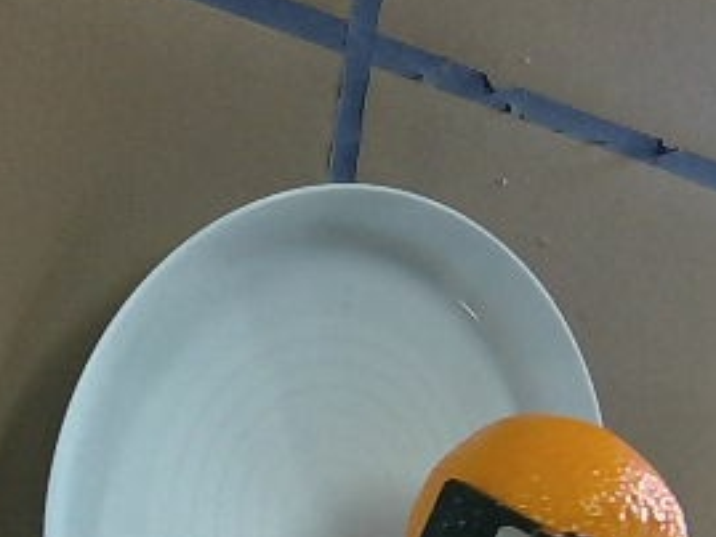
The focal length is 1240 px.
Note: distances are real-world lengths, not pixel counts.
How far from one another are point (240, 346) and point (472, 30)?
0.432 feet

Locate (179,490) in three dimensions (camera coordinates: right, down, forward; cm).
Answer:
(-4.8, 6.0, 33.0)

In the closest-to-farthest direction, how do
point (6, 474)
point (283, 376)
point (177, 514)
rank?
point (6, 474) < point (177, 514) < point (283, 376)

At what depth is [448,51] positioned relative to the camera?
0.395 metres

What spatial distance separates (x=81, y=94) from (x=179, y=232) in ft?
0.147

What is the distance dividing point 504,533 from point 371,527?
7.4cm

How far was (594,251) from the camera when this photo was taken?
0.427m

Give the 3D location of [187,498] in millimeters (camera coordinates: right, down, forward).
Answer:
(-46, 63, 332)

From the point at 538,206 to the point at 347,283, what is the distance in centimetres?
8.4

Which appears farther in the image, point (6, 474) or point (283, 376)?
point (283, 376)

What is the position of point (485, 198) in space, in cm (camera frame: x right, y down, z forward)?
(4.0, -2.2, 40.0)

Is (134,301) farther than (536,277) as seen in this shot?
No

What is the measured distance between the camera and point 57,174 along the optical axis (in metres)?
0.318

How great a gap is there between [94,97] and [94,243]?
0.038m

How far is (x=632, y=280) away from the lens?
43.6 cm

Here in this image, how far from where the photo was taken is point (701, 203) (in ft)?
1.505

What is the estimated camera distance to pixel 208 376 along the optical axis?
0.337 metres

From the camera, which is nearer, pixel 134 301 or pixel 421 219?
pixel 134 301

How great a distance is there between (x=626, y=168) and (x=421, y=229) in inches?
4.10

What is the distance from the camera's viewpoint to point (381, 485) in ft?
1.210

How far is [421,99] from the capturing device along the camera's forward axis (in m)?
0.388

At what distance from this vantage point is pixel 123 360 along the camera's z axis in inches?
12.43

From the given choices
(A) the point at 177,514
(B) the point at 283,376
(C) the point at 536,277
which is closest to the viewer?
(A) the point at 177,514
